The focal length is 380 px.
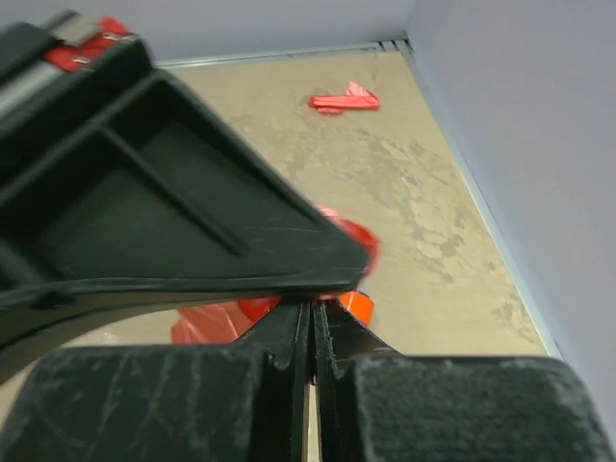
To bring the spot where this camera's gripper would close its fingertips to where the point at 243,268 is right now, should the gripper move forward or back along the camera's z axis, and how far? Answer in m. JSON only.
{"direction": "back", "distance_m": 0.046}

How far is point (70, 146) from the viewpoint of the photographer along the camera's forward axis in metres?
0.092

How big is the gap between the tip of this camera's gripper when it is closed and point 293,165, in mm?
461

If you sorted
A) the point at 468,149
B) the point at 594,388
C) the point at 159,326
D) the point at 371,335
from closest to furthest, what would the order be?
the point at 371,335, the point at 159,326, the point at 594,388, the point at 468,149

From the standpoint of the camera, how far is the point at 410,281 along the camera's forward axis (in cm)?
55.4

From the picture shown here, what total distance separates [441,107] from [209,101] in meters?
0.415

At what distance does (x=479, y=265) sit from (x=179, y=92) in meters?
0.572

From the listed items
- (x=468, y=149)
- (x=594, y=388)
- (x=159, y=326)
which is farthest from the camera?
(x=468, y=149)

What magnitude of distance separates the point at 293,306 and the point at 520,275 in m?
0.592

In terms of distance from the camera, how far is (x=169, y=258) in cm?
10.1

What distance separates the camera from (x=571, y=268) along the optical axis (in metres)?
0.531

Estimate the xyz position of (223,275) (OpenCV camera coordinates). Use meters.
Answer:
(-0.025, 0.010, 0.102)

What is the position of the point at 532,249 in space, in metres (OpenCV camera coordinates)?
(0.339, 0.020, 0.587)

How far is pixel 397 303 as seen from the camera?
53.7cm

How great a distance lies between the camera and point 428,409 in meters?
0.030

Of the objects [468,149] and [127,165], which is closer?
[127,165]

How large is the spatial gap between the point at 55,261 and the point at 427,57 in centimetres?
77.1

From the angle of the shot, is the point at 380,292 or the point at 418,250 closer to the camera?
the point at 380,292

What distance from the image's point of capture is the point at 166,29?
0.616 metres

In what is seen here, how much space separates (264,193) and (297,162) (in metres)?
0.496

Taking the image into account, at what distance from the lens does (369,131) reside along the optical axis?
64.4 centimetres

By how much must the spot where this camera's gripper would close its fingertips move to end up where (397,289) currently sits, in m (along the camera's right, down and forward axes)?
(0.120, 0.058, 0.397)

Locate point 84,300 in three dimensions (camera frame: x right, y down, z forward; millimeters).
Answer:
(-57, 16, 93)

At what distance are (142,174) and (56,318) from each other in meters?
0.044

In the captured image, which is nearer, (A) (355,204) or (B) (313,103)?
(A) (355,204)

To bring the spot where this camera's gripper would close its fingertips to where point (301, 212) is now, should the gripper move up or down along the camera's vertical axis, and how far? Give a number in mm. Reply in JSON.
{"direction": "up", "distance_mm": 25}

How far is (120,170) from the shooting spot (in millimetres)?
106
